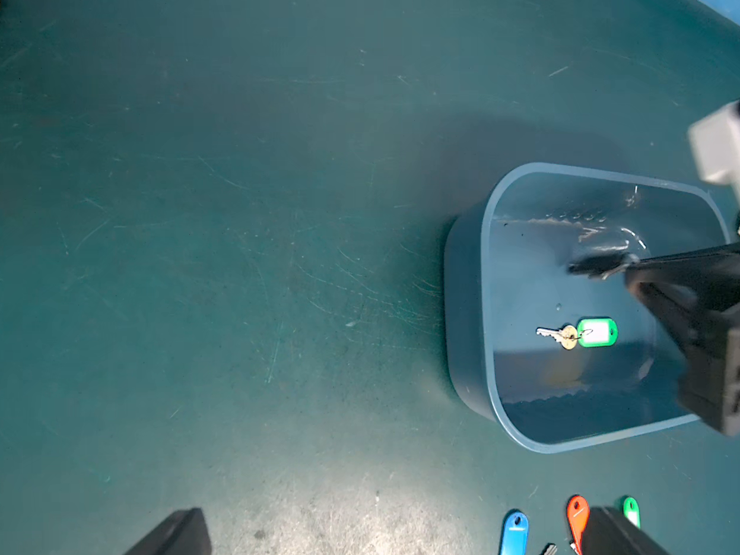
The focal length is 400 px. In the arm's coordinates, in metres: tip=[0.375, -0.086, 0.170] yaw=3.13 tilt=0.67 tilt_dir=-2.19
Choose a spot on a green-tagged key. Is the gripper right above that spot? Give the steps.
Green-tagged key: at (593, 332)
Where the gripper would land: (289, 387)
Offset right in the image ≈ 0.249 m
Offset up in the image ≈ 0.023 m
Image right, in the arm's axes = (cos(yaw), sin(yaw)) = (cos(3.13), sin(3.13)) = (-1.000, 0.012)
Image up, in the arm's axes = (-sin(yaw), cos(yaw)) = (-0.012, -1.000)
Move = offset right * image right + offset up * image up = 0.249 * (-1.000, 0.012) + 0.023 * (-0.012, -1.000) = (-0.249, -0.020) m
Target = tip + move = (0.375, -0.086) + (-0.249, -0.020) = (0.126, -0.106) m
Length of the move = sqrt((-0.249)^2 + (-0.020)^2) = 0.250 m
Lined up (within 0.02 m)? 0.250 >= 0.02, so no
